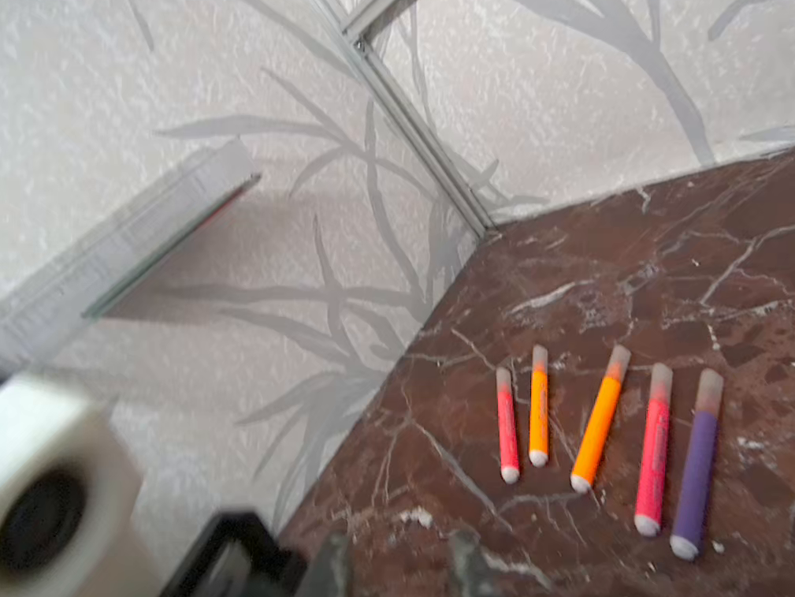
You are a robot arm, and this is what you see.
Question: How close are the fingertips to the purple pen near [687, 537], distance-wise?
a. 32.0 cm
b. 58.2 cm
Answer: a. 32.0 cm

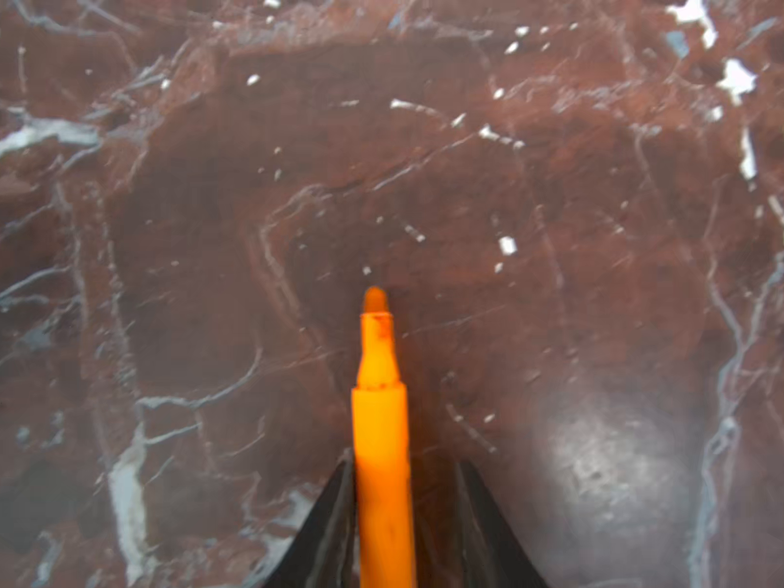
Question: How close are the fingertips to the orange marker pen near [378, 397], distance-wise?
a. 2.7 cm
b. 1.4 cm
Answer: a. 2.7 cm

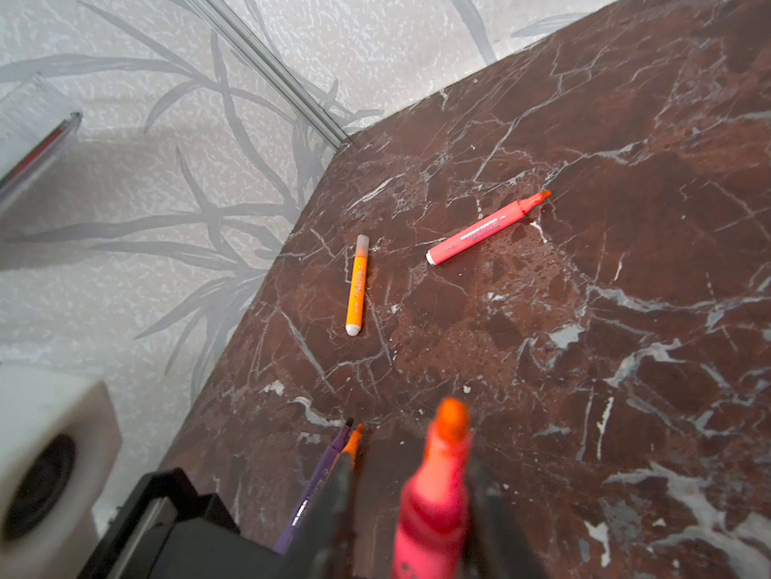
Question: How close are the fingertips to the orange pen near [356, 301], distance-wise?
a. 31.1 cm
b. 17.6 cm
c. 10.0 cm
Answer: a. 31.1 cm

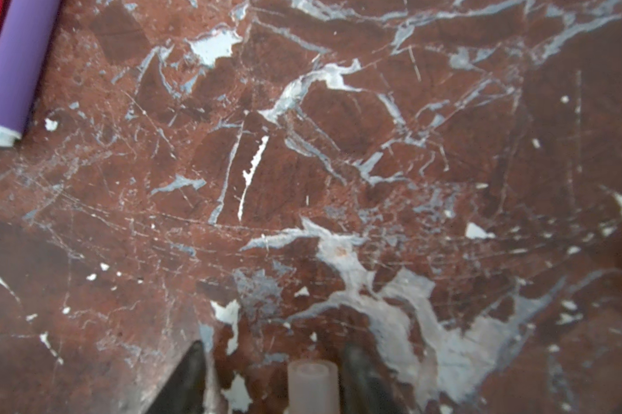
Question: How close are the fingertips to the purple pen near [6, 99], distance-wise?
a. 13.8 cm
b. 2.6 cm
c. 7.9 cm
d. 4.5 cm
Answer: a. 13.8 cm

